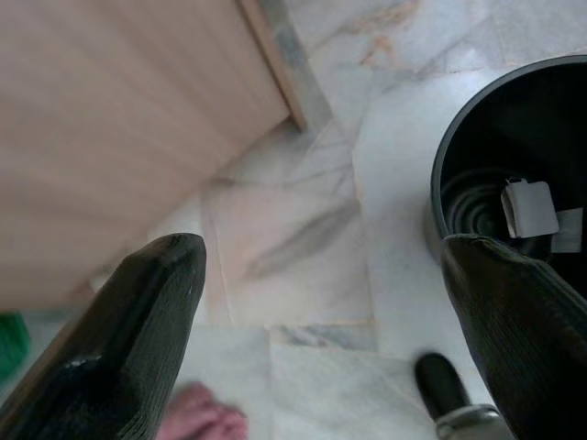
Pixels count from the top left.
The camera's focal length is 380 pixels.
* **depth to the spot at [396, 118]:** 28.2 inches
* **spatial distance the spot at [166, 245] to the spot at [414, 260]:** 25.1 inches
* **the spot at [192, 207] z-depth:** 30.1 inches
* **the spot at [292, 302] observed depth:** 27.3 inches
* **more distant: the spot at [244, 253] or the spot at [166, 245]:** The spot at [244, 253]
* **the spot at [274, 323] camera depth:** 27.3 inches
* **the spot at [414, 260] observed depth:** 26.3 inches
